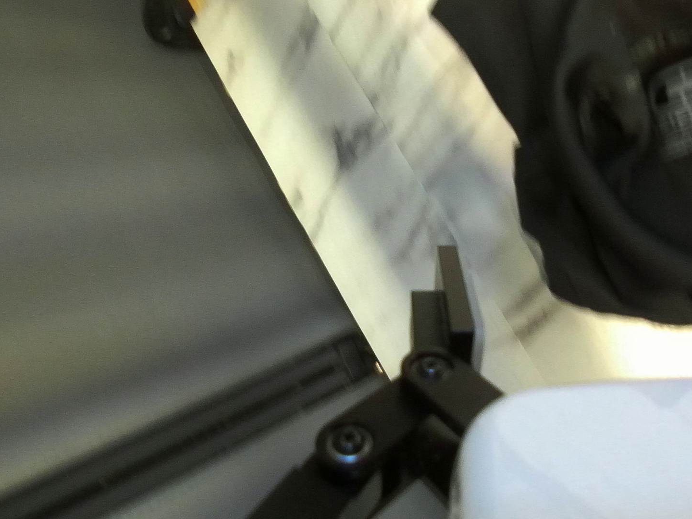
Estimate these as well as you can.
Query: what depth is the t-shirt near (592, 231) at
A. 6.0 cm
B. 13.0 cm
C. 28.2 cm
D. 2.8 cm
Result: C.
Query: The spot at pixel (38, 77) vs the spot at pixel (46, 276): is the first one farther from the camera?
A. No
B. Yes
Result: B.
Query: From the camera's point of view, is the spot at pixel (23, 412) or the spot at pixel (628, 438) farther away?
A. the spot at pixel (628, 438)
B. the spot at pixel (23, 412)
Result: B.
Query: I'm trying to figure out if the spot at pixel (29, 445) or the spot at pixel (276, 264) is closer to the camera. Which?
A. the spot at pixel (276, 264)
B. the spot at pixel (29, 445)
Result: B.
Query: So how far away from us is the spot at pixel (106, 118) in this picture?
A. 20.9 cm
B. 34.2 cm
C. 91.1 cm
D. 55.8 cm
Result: D.
